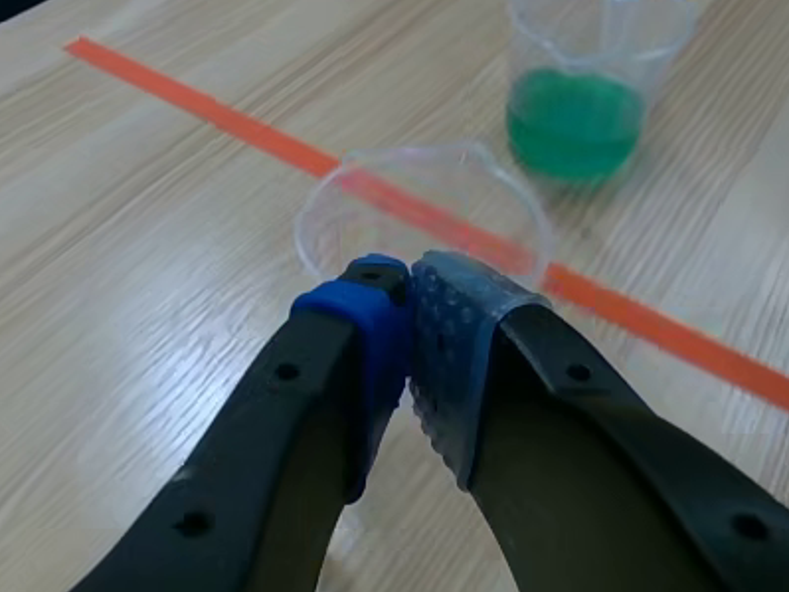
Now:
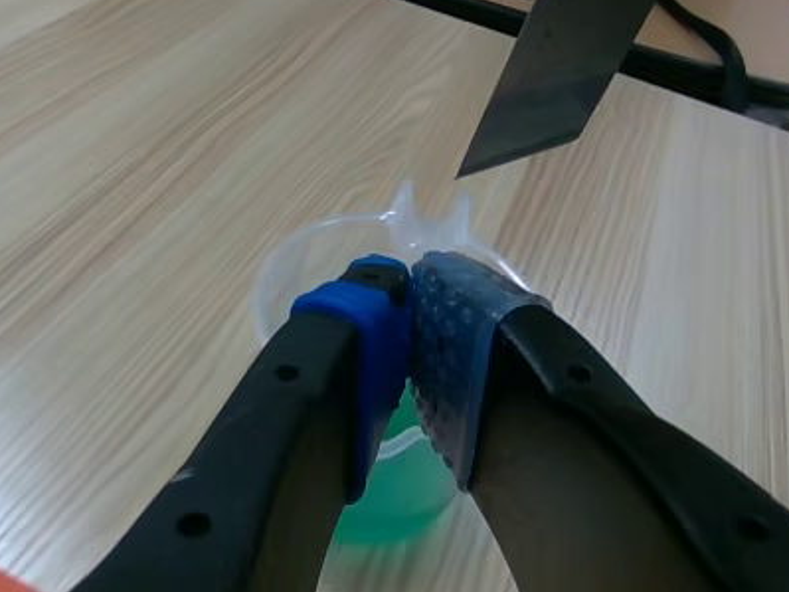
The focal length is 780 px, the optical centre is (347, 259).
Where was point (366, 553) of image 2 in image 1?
[566, 184]
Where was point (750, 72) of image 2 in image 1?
out of view
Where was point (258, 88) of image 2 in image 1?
out of view
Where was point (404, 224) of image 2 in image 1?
out of view
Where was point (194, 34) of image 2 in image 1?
out of view
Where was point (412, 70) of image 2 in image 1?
out of view
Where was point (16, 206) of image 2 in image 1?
[343, 6]
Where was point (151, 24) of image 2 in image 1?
out of view
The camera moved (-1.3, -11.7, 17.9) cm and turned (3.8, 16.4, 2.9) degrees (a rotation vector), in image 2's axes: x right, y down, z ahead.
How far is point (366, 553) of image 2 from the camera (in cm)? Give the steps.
Same point in image 1: (566, 184)
Lens distortion: small
With the camera's turn undone = (566, 184) rotated by (-3.8, -16.4, -2.9) degrees = (334, 233)
Disparity in y = 233 - 553 = -320 px
Pixels from centre = 233 - 259 = -26 px
Depth = (focal length · move down - pixels from centre · move ahead) / disparity = (780 · (-11.7) - (-26) · 17.9) / (-320) = (-9126 - (-465.4)) / (-320) = -8660.6 / (-320) = 27.1 cm
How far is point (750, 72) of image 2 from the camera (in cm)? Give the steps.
Same point in image 1: out of view, so can't triangulate
Estimated depth ≈ 63.4 cm
